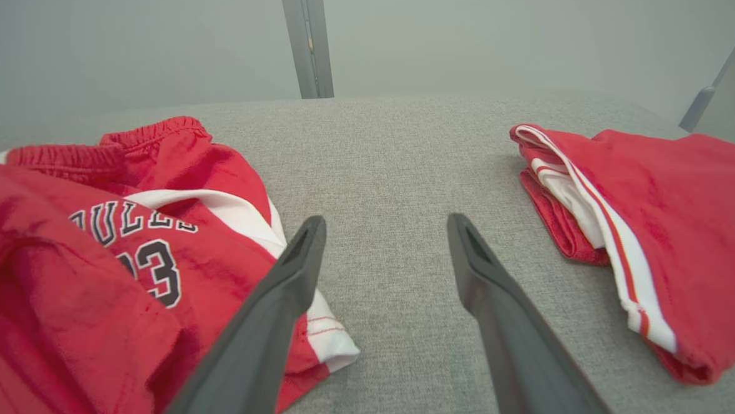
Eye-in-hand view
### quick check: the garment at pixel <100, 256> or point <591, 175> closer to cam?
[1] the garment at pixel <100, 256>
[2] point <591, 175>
1

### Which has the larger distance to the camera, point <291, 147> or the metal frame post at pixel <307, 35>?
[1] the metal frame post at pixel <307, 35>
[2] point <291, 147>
1

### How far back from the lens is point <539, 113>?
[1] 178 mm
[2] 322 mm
2

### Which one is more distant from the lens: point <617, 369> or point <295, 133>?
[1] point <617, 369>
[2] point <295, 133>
2

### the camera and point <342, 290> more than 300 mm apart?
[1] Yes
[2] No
2

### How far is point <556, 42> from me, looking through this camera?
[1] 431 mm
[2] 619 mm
2

